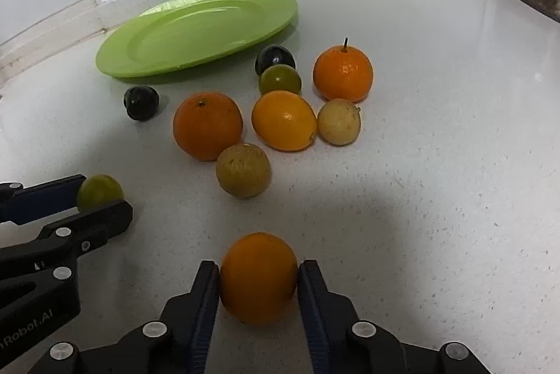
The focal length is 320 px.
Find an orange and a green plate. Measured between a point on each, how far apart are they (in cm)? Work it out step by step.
Orange: pixel (257, 275), depth ≈ 10.6 cm
Green plate: pixel (197, 28), depth ≈ 31.1 cm
Difference in the image plane ≈ 21.0 cm
Depth difference = 31.1 - 10.6 = 20.5 cm
Straight-line distance = sqrt(difference in the image plane^2 + depth difference^2) = sqrt(21.0^2 + 20.5^2) = 29.3 cm
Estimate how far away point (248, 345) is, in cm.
11.5
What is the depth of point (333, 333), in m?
0.076
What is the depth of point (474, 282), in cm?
11.2
